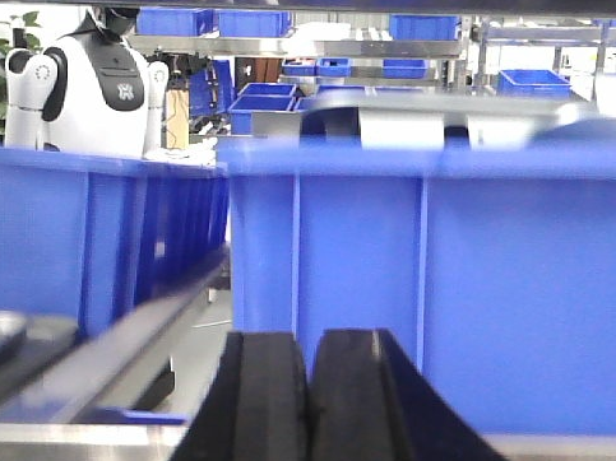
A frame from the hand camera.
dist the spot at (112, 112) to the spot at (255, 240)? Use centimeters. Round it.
Approximately 151 cm

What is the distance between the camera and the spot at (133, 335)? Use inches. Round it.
Approximately 21 in

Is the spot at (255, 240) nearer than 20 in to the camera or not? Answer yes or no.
Yes

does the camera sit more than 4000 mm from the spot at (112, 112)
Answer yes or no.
No

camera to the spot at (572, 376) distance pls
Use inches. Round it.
Approximately 13 in

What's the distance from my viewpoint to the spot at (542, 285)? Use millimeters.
Approximately 330 mm

